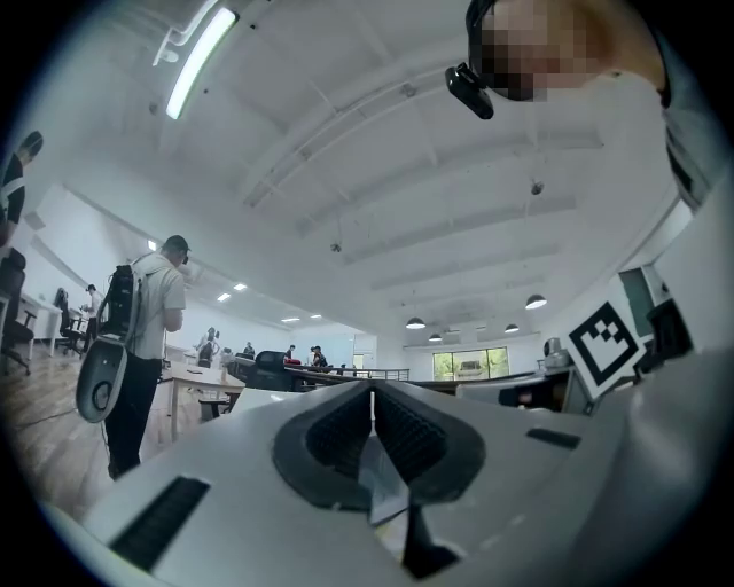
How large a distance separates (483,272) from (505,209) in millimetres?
1944

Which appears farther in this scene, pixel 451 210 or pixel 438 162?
pixel 451 210

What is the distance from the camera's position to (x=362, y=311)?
5.02 meters

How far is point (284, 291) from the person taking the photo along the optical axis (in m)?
3.06

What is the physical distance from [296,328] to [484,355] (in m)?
6.74

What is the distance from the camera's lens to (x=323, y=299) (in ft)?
12.68

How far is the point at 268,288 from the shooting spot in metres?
2.80

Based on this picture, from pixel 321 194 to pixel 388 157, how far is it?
119.4 centimetres

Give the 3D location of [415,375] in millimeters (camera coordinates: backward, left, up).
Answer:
(-5709, -1691, -2970)

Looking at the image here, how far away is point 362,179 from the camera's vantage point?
2.35 m

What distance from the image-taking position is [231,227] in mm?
2240

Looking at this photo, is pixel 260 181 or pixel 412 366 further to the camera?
pixel 412 366

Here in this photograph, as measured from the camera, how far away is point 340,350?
17.619 feet

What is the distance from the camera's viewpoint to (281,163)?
184.5 cm

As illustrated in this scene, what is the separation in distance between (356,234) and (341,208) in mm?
762

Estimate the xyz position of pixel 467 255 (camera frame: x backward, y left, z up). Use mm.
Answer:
(-3780, -2380, 903)

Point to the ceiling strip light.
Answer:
[201,64]

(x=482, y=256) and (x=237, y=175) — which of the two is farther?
(x=482, y=256)
